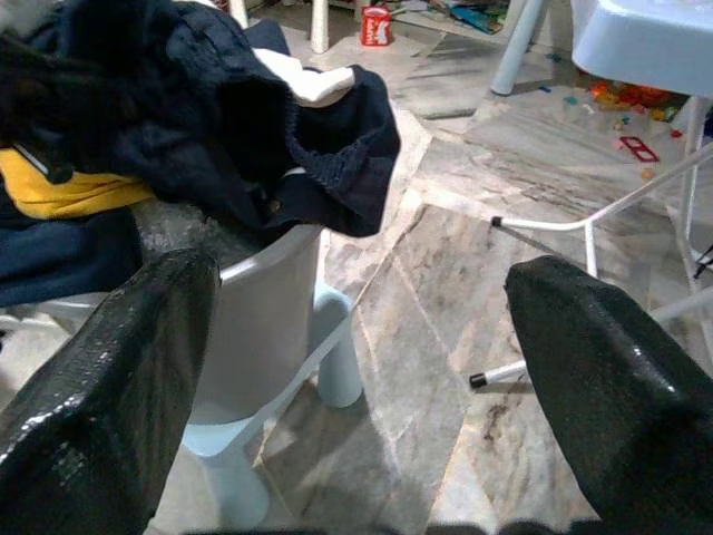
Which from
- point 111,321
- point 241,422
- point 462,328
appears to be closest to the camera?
point 111,321

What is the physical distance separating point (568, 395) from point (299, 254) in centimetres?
27.2

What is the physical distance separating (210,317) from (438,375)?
0.862m

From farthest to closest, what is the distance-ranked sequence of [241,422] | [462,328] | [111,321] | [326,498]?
1. [462,328]
2. [326,498]
3. [241,422]
4. [111,321]

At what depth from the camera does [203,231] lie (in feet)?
1.044

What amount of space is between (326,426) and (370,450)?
9.0 cm

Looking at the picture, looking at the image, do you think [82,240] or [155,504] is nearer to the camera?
[155,504]

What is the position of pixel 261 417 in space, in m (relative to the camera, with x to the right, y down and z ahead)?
(-0.118, 0.187, 0.564)

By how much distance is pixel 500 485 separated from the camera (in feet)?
2.577

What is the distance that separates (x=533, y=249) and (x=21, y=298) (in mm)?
1118

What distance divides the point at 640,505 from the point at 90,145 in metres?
0.313

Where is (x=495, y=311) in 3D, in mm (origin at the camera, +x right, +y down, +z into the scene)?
(315, 103, 1028)

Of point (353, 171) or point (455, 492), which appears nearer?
point (353, 171)

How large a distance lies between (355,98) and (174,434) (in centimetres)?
30.4

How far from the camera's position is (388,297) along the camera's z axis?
103.3 cm

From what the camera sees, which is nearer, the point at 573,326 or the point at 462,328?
the point at 573,326

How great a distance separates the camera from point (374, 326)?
3.215 feet

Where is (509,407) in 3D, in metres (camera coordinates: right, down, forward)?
(0.298, 0.274, 0.880)

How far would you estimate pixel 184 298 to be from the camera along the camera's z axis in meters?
0.082

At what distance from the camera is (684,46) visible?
0.282 m

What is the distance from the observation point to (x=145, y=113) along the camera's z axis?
0.284 metres

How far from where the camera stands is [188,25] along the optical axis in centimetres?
27.5

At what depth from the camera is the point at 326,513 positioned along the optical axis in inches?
29.13
